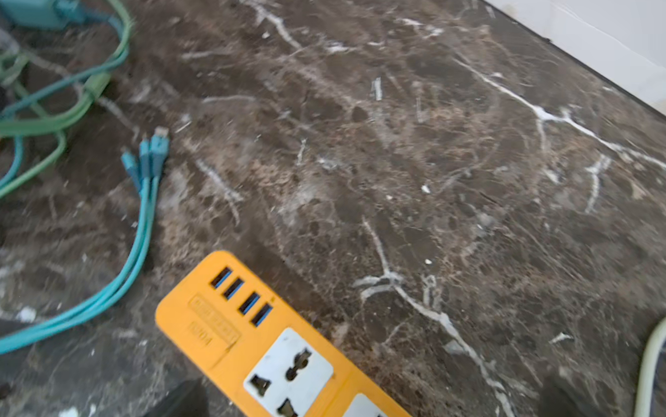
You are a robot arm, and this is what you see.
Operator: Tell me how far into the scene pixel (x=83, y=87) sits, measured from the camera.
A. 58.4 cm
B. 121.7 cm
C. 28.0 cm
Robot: C. 28.0 cm
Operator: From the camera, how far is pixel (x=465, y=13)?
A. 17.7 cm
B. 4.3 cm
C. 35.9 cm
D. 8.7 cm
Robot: C. 35.9 cm
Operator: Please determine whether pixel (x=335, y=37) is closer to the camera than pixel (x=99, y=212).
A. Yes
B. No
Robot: B. No
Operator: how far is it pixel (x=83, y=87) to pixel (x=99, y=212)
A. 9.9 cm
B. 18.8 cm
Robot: A. 9.9 cm
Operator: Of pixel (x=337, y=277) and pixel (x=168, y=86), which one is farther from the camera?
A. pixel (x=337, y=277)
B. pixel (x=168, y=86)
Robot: B. pixel (x=168, y=86)
